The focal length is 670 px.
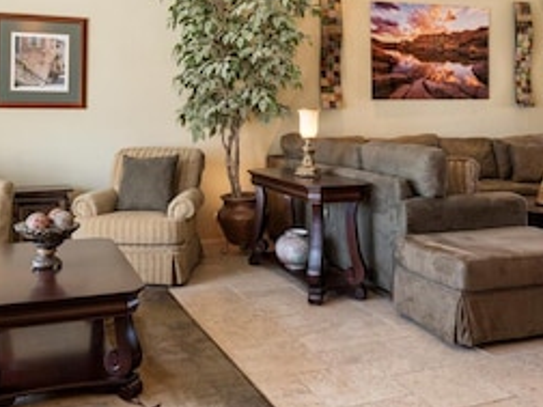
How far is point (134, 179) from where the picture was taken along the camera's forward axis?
5253 millimetres

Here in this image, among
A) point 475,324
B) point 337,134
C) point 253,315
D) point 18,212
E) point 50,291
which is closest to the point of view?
point 50,291

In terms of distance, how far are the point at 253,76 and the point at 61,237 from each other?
261 cm

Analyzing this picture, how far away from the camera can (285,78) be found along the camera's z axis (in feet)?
17.8

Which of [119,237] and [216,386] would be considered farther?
[119,237]

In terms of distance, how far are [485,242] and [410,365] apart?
0.91m

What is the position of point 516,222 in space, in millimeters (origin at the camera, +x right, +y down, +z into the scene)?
(1538, 105, 4292)

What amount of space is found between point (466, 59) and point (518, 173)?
1286mm

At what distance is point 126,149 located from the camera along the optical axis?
563 centimetres

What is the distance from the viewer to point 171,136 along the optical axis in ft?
19.2

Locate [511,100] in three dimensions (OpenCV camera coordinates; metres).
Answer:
(2.59, -1.13, 7.18)

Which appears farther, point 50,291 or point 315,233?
point 315,233

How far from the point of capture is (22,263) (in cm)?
334

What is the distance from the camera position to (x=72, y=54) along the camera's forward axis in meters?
5.52

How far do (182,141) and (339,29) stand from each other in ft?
6.01

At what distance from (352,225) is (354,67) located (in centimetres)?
250

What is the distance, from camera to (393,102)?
262 inches

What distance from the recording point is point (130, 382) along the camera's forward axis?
3.01m

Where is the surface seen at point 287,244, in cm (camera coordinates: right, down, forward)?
(11, 27, 483)

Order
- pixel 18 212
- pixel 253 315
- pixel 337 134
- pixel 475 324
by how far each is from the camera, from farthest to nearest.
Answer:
pixel 337 134
pixel 18 212
pixel 253 315
pixel 475 324

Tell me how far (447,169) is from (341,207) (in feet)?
2.63

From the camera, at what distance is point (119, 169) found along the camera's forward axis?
17.8 feet

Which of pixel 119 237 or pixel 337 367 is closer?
pixel 337 367
